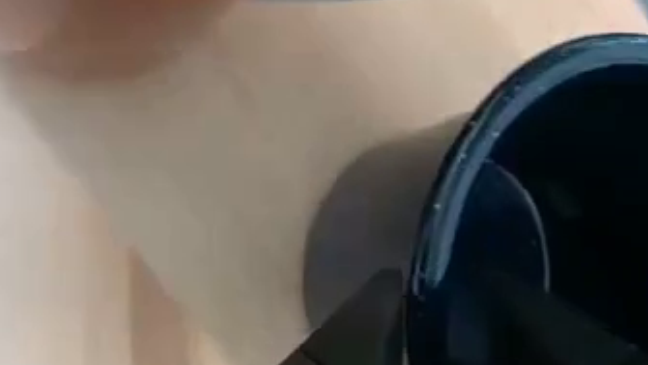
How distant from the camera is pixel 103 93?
0.562ft

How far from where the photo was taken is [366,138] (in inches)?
7.69

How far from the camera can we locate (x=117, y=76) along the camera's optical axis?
17.2 centimetres

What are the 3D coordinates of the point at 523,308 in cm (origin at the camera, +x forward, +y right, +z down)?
(8.7, 2.9, 1.8)

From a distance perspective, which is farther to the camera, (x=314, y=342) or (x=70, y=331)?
(x=70, y=331)

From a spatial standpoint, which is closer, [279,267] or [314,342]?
[314,342]

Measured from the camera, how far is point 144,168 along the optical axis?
17.3 centimetres

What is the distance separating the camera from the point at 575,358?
0.071 meters

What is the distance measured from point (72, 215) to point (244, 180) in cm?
15.4

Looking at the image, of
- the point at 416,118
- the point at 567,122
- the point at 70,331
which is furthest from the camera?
the point at 70,331

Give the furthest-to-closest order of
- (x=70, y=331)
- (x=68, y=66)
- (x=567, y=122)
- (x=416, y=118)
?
(x=70, y=331)
(x=416, y=118)
(x=68, y=66)
(x=567, y=122)

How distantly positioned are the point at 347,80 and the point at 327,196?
0.120ft

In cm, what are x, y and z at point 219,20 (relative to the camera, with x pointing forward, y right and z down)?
(18.2, -2.9, -4.6)

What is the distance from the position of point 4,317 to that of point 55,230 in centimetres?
4.2

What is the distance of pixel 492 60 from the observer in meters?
0.215

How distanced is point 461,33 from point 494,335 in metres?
0.137

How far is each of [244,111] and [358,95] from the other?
3.6 centimetres

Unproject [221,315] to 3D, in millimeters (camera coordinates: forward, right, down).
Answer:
(177, -27, 37)

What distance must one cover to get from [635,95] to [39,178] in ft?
0.870

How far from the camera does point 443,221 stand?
9.3 centimetres

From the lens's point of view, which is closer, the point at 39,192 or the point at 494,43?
the point at 494,43

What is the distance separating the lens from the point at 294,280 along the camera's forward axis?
184 millimetres

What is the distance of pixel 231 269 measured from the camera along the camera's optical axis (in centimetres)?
17.9
